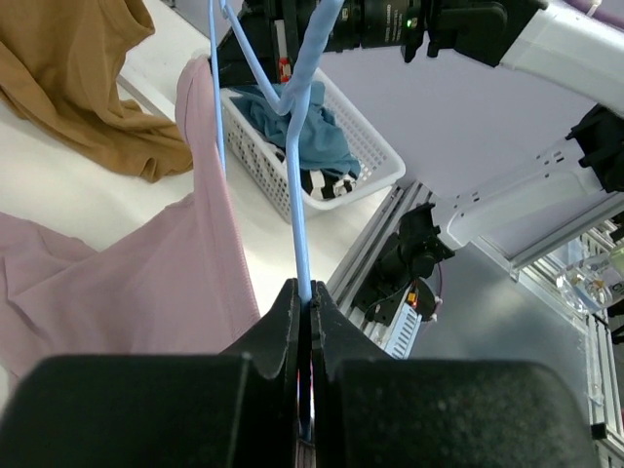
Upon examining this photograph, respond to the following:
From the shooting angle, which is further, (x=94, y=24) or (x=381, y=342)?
(x=381, y=342)

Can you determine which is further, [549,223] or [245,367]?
[549,223]

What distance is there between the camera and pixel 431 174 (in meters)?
0.86

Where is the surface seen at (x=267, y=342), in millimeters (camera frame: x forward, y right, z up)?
(84, -10, -23)

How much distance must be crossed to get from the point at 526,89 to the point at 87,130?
0.72 metres

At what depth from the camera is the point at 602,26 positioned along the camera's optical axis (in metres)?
0.33

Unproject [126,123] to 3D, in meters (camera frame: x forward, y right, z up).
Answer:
(0.519, -0.258, 0.157)

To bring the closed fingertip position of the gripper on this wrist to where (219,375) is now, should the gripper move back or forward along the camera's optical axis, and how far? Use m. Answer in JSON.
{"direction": "back", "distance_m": 0.116}

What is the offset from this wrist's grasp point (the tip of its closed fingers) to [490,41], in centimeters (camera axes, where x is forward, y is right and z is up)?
(16.9, 15.2, 18.6)

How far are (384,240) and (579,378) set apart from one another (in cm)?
48.2

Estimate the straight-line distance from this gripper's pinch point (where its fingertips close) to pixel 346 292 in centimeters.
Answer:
46.7

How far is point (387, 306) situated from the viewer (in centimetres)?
61.6

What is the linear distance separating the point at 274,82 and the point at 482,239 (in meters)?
0.68

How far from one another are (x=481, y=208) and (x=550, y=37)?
224 mm

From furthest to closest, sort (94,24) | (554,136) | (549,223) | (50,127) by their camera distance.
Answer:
(549,223), (554,136), (50,127), (94,24)

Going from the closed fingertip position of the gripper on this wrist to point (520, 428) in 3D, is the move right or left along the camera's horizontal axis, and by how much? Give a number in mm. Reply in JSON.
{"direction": "right", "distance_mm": 18}

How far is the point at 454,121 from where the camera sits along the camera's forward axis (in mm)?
770

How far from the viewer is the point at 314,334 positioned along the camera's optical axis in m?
0.09

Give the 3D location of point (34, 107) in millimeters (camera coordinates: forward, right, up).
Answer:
(476, -353, 165)

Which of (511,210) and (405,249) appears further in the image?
(405,249)

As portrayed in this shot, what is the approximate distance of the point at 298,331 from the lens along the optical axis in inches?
3.58

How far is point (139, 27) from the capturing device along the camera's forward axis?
16.50 inches

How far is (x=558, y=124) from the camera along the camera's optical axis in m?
0.69

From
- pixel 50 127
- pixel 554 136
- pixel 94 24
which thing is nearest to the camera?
pixel 94 24

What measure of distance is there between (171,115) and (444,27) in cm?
46.4

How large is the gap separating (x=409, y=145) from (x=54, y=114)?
0.66m

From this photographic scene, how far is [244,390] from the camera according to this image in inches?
1.40
